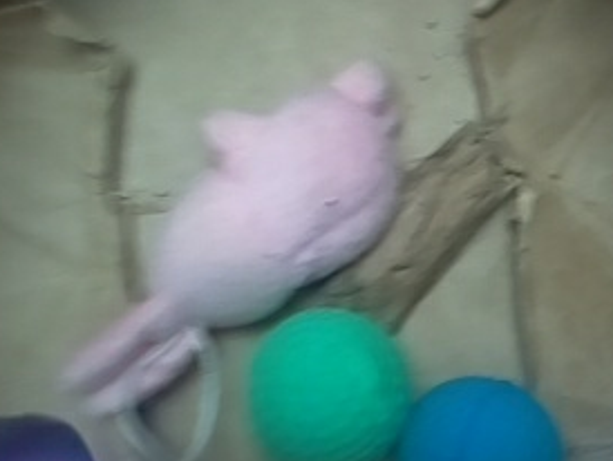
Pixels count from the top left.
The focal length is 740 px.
<question>Find the real distance, not the image one, between the pink plush toy at column 276, row 220 and the green ball at column 325, row 392. Give it in centimetres. Roughly is fine. Say it as you would aloud.</question>
<answer>four centimetres</answer>
<question>How far does the pink plush toy at column 276, row 220 lie from the point of view of this shot, in centimetres? Roughly is fine. Say it as you would aloud.</question>
<answer>sixteen centimetres</answer>
<question>Which is the far one, pixel column 298, row 21 or the teal-blue ball at column 479, row 459?</question>
<answer>pixel column 298, row 21</answer>
<question>So is the green ball at column 325, row 392 further from the camera than 30 centimetres, would you say?</question>
<answer>no</answer>
<question>Along the viewing direction, how far away is pixel column 520, row 271, in centimetres? Roughly is fine. Say it as you would aloud.</question>
<answer>nineteen centimetres</answer>
<question>If I'm looking through this camera, how far away is pixel column 166, row 135, in centimetres? Roughly is fine. Say it as you would aloud.</question>
<answer>twenty centimetres</answer>
